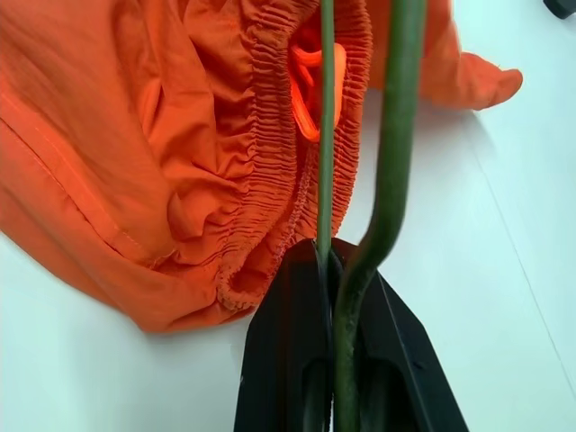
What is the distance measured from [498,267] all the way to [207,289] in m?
0.274

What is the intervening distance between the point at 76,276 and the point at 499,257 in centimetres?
31.8

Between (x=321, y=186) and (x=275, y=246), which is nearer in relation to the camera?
(x=321, y=186)

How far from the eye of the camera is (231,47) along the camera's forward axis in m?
0.143

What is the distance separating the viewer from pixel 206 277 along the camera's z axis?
0.441 feet

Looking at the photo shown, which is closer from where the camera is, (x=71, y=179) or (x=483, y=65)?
(x=71, y=179)

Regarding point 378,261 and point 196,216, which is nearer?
point 378,261

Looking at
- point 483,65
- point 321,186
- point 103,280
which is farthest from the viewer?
point 483,65

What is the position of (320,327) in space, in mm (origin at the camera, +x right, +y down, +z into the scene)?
(7, 20, 62)

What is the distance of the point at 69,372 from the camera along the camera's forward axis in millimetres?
141

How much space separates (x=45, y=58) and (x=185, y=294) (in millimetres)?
93

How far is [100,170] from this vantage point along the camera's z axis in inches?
4.76

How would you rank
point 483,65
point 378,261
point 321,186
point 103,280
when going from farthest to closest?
point 483,65 > point 103,280 > point 321,186 > point 378,261

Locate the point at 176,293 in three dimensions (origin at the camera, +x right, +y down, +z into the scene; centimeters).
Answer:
(-3.8, 2.8, 12.7)

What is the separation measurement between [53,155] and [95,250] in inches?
1.42

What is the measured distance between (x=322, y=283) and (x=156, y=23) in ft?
0.419

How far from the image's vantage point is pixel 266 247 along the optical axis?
0.142 meters

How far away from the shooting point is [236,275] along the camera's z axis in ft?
0.451

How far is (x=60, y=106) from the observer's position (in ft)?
0.396

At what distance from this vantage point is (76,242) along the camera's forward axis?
11.7 cm

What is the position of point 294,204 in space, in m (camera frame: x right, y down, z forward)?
(0.005, -0.004, 0.145)

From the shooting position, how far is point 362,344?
0.061 metres
